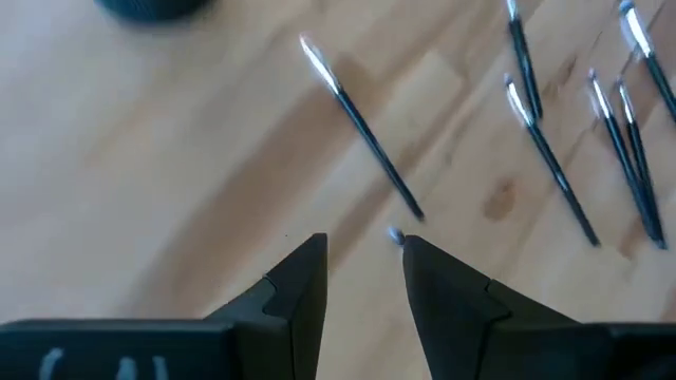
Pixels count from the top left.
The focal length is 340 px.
What distance separates the spot at 248,88 from the camera? Answer in cm. Answer: 21.5
Which one is closer up, the spot at 593,164 or the spot at 212,98? Answer: spot at 212,98
Who's closer to the camera, the spot at 536,254 or the spot at 57,290? Answer: spot at 57,290
What's the distance between the spot at 43,281 and the spot at 147,245? Answer in cm. Answer: 5.2
So how far is the spot at 593,164 from the spot at 248,88? Answer in cm. Answer: 26.3
Depth estimate for the spot at 147,245, please. Answer in cm. Answer: 19.0
How much distance lies between the spot at 57,290 and the spot at 212,98, point to point? Answer in cm. Answer: 13.4
